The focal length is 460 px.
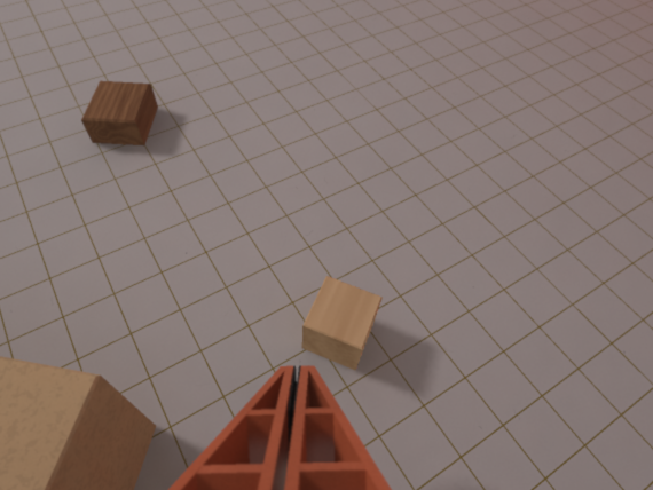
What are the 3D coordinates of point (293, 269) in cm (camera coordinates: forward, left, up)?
(22.7, 1.6, -1.2)

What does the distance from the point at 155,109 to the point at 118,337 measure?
0.150 m

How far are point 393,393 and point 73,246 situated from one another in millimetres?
171

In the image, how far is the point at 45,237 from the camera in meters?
0.229

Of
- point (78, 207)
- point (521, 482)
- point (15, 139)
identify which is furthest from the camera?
point (15, 139)

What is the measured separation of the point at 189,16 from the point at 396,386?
12.24 inches

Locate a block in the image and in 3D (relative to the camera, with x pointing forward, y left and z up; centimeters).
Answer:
(340, 322), at (18.4, -0.6, -3.1)

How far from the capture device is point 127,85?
27.0 cm

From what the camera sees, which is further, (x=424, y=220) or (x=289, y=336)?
(x=424, y=220)

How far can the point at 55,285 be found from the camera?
0.703ft

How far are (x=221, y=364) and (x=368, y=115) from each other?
183 millimetres

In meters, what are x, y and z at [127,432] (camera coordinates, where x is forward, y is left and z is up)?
(0.154, 0.068, -0.064)

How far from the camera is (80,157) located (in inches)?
10.28

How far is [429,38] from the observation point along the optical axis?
34.8 cm

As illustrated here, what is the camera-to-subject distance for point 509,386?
20.0cm

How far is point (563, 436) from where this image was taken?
18.9cm

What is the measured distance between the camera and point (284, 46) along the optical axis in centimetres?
33.3

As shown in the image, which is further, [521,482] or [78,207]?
[78,207]
